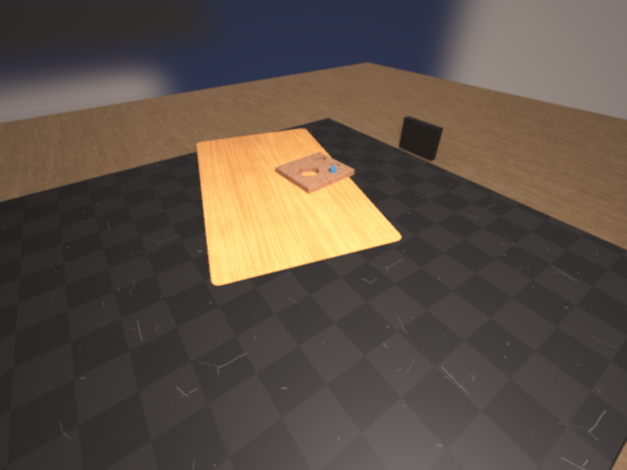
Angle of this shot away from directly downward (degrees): 50
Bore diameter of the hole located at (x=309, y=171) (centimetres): 3.7
